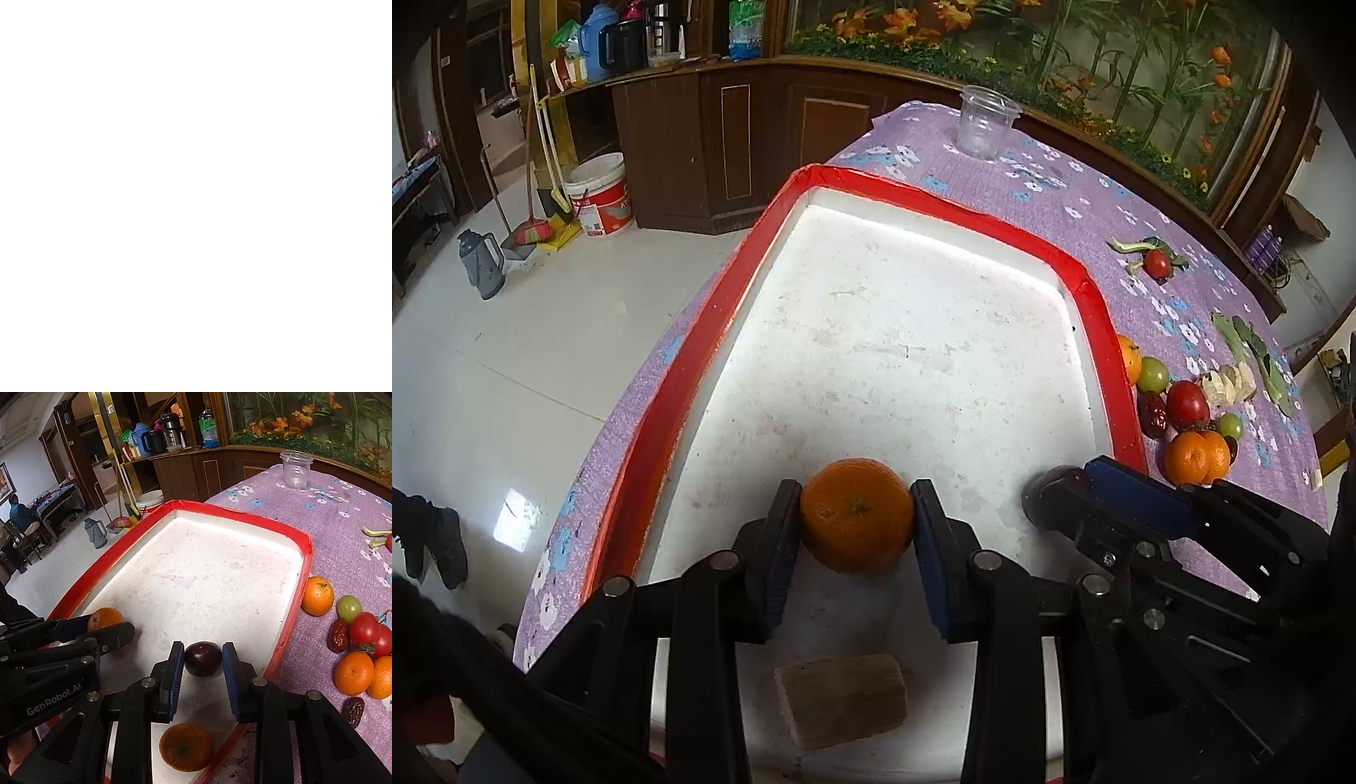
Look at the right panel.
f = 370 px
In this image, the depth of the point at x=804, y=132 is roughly one hundred nine centimetres.
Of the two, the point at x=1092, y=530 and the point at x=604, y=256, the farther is the point at x=604, y=256.
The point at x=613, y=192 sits one hundred eighteen centimetres from the camera.
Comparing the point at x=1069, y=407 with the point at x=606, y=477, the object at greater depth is the point at x=1069, y=407.
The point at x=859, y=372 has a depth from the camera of sixteen centimetres.
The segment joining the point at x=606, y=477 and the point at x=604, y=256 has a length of one hundred sixty-three centimetres.
